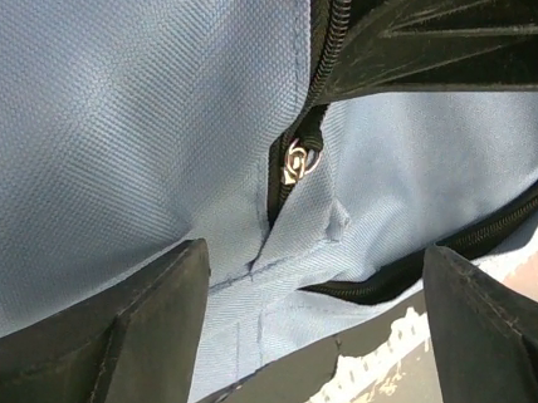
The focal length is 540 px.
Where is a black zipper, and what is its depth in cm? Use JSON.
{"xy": [340, 29], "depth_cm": 12.6}
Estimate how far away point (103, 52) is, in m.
0.115
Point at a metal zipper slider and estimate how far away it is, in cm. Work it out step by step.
Pixel: (302, 161)
Edge pixels: (285, 185), (306, 150)
Apparent span = sqrt((306 - 285)^2 + (185 - 150)^2) = 41 px
Physical span ≈ 1.3 cm
Depth = focal length * physical span / apparent span = 540 * 1.3 / 41 = 17.1 cm
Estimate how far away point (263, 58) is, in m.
0.125
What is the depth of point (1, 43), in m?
0.112
